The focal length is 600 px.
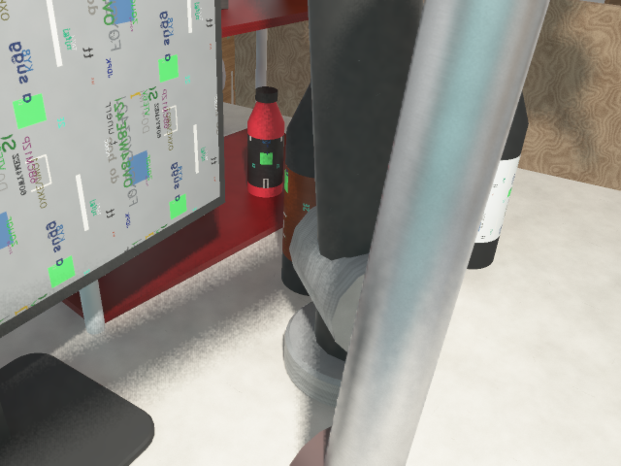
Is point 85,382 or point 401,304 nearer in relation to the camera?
point 401,304

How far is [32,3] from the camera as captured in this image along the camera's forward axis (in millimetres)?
377

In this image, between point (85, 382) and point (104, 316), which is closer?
point (85, 382)

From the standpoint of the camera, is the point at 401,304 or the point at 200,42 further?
the point at 200,42

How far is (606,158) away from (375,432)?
3.330ft

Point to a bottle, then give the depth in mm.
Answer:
[265, 145], 822 mm

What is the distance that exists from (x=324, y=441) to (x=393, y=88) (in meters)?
0.236

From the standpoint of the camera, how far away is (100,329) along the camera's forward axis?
2.027 feet

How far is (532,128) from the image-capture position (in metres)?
1.169

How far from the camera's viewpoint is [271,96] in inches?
31.46

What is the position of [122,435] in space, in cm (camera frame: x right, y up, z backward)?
(-15.5, -16.7, -50.1)

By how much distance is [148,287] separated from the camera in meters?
0.672

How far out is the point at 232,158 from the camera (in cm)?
96.9

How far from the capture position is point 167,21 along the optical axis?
18.78 inches

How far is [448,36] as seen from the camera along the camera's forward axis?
0.715ft

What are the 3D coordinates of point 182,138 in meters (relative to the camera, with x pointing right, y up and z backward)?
(-0.113, 0.084, -0.537)

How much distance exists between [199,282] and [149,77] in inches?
11.24

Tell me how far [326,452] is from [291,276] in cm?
35.1
